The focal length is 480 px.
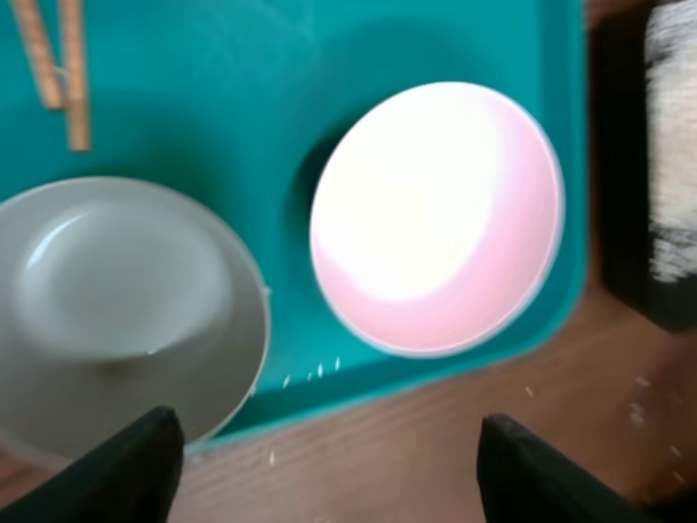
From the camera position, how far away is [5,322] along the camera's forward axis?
19.0 centimetres

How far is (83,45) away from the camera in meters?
0.194

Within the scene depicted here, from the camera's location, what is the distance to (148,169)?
0.213m

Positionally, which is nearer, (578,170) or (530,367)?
(578,170)

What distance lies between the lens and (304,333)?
255mm

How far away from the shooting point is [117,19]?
195 millimetres

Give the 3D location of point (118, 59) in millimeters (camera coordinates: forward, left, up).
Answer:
(199, 97, 85)

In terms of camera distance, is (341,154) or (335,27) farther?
(335,27)

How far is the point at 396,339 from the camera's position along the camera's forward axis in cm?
22.0

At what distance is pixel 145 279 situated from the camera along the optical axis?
22.0cm

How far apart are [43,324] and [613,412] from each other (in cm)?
35.5

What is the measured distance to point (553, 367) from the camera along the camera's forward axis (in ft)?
1.023

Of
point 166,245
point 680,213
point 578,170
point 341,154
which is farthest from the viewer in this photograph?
point 680,213

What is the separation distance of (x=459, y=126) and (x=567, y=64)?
8.4 cm

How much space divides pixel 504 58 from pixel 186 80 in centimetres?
15.9

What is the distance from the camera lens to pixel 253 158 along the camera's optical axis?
225 millimetres

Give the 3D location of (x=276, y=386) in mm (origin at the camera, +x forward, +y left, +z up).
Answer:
(257, 39, -67)

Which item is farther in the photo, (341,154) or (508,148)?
(508,148)

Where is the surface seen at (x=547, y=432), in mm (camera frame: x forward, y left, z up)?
(325, -133, -115)

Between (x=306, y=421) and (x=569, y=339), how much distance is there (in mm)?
174

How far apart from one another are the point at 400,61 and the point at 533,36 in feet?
0.247

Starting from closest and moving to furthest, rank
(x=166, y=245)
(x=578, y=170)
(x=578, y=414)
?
(x=166, y=245) → (x=578, y=170) → (x=578, y=414)

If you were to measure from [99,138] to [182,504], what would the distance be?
0.198 metres
